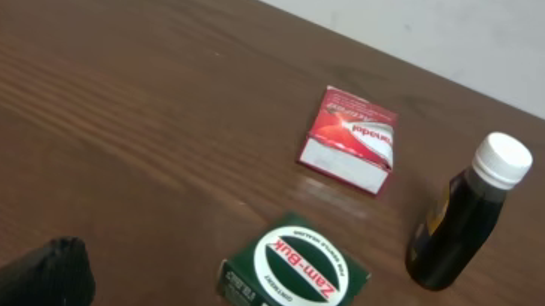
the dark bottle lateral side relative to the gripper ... right
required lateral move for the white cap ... right
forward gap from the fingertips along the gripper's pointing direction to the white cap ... 6.3 inches
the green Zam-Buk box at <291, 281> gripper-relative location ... 0.4 inches to the left, 5.2 inches down, 4.5 inches forward
